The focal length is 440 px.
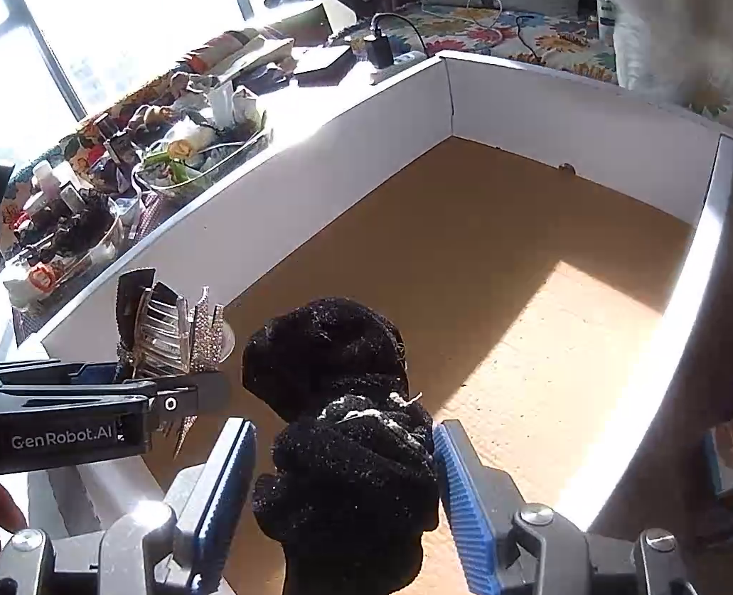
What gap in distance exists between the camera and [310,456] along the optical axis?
0.11m

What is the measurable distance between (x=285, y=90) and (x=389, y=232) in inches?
27.76

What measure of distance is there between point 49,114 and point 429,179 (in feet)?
9.37

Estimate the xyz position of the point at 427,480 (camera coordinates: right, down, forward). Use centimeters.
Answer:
(1.7, 4.9, 10.9)

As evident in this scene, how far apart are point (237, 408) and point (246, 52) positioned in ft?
3.69

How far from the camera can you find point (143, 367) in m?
0.19

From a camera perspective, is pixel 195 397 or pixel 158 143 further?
pixel 158 143

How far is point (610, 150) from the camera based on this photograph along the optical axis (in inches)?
13.35

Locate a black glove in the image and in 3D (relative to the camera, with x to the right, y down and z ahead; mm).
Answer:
[346, 468], at (-5, 44, 107)

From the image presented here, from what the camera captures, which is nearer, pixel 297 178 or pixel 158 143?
pixel 297 178

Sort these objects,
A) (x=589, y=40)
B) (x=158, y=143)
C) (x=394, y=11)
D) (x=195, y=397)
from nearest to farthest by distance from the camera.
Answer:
(x=195, y=397)
(x=158, y=143)
(x=589, y=40)
(x=394, y=11)

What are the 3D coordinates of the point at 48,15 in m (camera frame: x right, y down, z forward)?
(-1.891, -1.773, 1.723)

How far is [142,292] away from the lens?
0.19m

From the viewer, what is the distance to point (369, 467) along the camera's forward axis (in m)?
0.11

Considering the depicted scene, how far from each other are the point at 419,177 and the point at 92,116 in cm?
101.5

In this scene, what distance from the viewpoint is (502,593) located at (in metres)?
0.06

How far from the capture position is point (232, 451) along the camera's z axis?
101 millimetres

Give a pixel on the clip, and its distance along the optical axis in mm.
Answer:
[168, 328], 197 mm

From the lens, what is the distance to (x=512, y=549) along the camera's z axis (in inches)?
2.86
